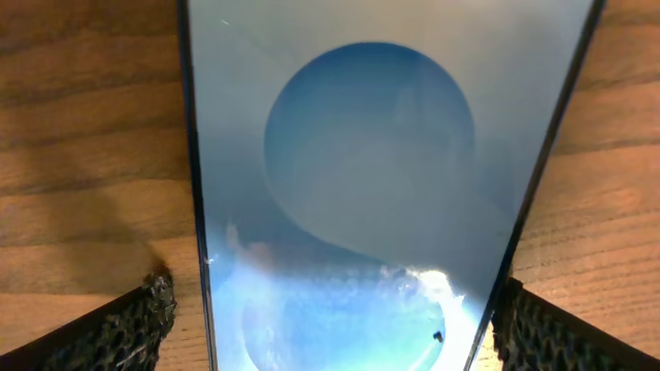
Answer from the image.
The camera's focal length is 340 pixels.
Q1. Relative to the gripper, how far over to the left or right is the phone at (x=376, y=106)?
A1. 1.1 cm to the right

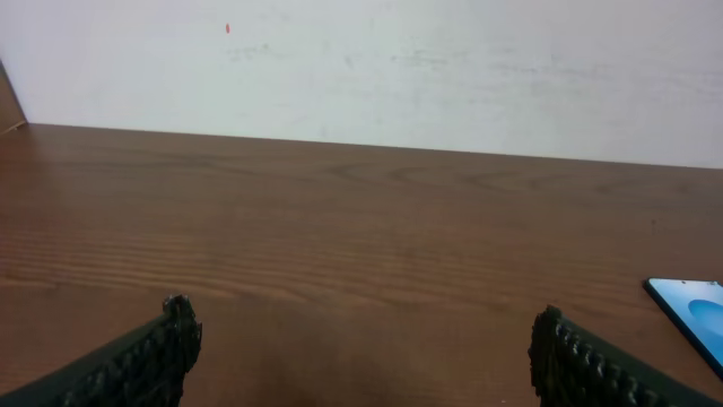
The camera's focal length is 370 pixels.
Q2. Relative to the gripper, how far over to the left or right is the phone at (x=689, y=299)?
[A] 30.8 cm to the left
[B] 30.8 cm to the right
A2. B

